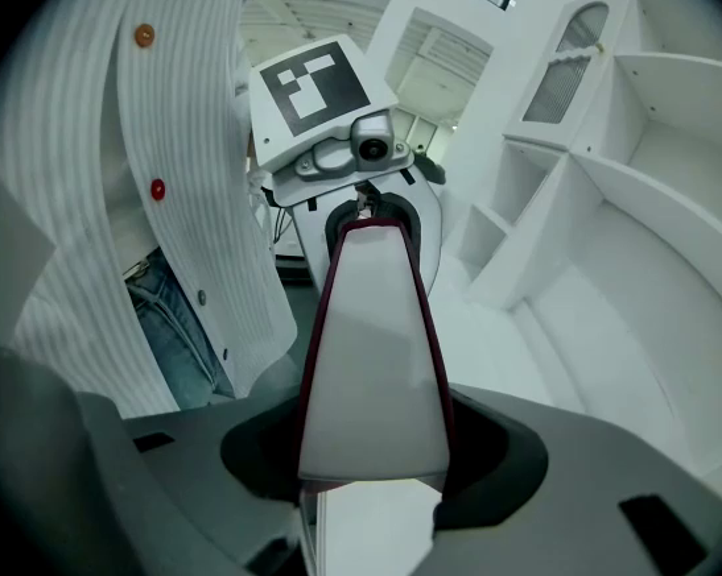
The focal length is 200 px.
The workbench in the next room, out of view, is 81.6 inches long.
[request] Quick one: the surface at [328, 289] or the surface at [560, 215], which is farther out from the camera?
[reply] the surface at [560, 215]
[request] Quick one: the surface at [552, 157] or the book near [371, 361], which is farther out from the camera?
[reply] the surface at [552, 157]
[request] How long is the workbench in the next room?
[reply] The workbench in the next room is 81.6 inches long.
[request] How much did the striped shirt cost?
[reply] I can't tell the shirt's price from the photo.
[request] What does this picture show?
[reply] A gripper holds a pale object with dark red edges, near a black-and-white square marker, a person in a striped shirt and jeans, and white shelving.
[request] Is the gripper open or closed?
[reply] Closed around an object
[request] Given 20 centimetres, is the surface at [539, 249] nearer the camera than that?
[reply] no
